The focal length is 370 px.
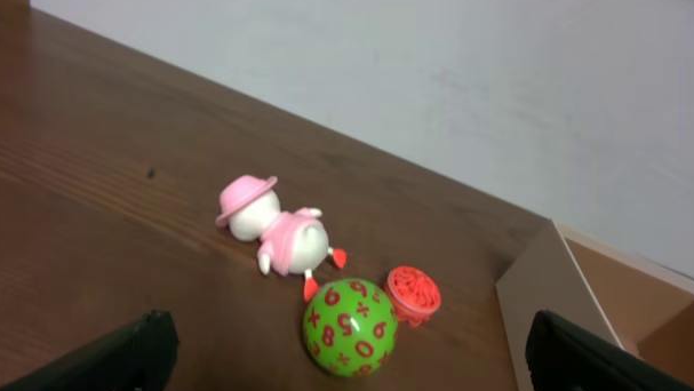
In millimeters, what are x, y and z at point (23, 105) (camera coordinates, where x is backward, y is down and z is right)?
(-382, -93, -336)

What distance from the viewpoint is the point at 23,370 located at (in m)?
0.200

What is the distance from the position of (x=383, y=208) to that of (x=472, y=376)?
0.738 ft

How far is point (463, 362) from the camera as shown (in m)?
0.318

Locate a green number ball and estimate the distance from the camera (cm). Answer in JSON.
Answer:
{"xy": [349, 328], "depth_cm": 23.2}

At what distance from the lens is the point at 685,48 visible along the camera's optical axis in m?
0.501

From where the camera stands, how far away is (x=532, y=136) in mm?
588

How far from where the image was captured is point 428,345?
1.048 ft

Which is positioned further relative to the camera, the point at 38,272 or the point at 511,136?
the point at 511,136

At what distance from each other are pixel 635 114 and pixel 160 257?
656 millimetres

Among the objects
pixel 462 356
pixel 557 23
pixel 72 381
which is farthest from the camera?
pixel 557 23

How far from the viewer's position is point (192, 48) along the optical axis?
1.931 ft

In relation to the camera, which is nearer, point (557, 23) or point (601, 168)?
point (557, 23)

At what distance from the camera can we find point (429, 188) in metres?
0.576

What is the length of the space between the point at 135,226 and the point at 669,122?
714mm

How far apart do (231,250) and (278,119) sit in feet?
0.995

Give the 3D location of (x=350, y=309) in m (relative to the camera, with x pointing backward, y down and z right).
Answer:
(-0.238, 0.073, 0.002)

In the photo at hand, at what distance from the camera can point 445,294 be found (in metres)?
0.383
